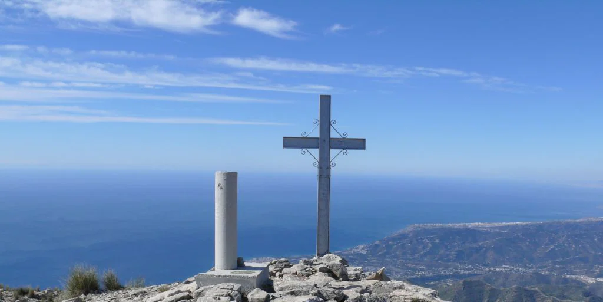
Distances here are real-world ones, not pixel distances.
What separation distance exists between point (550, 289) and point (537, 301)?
1010 cm

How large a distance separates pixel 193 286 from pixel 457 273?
7035cm

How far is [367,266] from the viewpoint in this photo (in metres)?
65.6

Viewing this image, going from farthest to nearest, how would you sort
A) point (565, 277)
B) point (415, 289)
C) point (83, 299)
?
point (565, 277) → point (83, 299) → point (415, 289)

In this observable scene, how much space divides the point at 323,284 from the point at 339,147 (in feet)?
17.1

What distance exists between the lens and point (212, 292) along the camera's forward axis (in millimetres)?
6949

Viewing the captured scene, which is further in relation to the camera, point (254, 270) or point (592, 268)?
point (592, 268)

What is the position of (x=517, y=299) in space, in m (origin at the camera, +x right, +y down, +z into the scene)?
(16.77, 11.51, 32.72)

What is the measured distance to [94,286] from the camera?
1062cm

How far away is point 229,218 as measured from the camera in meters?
8.51

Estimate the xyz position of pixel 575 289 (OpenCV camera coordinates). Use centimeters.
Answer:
(2795, 1408, 4294)

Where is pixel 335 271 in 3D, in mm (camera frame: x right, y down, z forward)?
(730, 2583, 9078)

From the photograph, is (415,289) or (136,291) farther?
(136,291)

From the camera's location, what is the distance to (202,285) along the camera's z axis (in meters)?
7.79

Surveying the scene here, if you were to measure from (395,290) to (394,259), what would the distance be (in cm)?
7580

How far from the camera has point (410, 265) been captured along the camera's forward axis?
75938mm

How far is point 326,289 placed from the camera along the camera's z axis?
22.9 ft

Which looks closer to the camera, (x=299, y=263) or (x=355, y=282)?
(x=355, y=282)

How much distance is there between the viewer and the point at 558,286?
1726 inches

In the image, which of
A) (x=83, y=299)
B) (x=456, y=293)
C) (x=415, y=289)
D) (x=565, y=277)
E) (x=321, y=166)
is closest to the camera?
(x=415, y=289)

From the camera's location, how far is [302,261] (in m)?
10.2

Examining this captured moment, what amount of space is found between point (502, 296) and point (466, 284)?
626 centimetres

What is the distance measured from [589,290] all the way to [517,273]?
60.9ft
